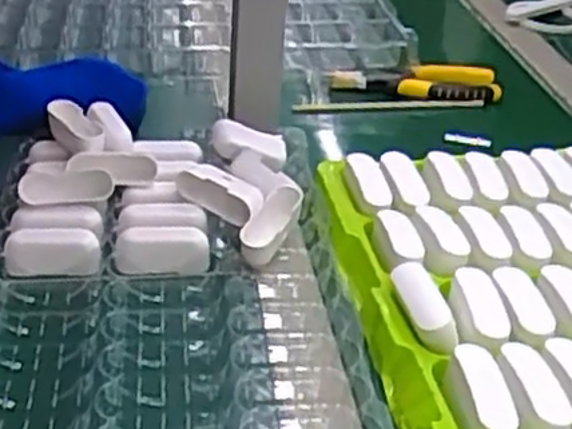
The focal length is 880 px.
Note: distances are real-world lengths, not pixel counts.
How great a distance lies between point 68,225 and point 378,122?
0.39m

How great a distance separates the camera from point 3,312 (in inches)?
21.67

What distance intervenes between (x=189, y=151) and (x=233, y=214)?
9.8 cm

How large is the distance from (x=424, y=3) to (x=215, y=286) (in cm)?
77.7

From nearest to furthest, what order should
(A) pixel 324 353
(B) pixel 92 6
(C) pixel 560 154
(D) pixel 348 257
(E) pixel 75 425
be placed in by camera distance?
(E) pixel 75 425
(A) pixel 324 353
(D) pixel 348 257
(C) pixel 560 154
(B) pixel 92 6

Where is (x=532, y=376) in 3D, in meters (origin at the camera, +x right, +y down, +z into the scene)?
(0.138, 0.090, 0.501)

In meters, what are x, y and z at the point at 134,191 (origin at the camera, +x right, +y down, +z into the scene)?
(-0.111, -0.017, 0.639)

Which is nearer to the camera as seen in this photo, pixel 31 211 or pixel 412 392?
pixel 412 392

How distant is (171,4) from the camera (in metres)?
1.03

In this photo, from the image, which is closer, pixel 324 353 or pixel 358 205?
pixel 324 353

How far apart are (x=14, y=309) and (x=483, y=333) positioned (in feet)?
0.96

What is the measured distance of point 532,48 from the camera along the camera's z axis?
1069 millimetres

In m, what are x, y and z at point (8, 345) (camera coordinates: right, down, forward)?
(-0.168, 0.079, 0.526)

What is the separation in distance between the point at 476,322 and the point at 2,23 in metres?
0.65

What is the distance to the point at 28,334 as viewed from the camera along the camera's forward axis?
21.20 inches

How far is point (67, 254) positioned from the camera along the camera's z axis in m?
0.59

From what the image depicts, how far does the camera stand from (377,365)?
21.19 inches

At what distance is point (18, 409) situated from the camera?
0.48m

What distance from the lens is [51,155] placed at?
682mm

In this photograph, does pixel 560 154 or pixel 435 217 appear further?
pixel 560 154

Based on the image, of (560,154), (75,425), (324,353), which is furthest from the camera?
(560,154)

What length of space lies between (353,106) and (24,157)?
34.4 cm

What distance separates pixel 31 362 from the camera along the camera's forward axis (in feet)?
1.70
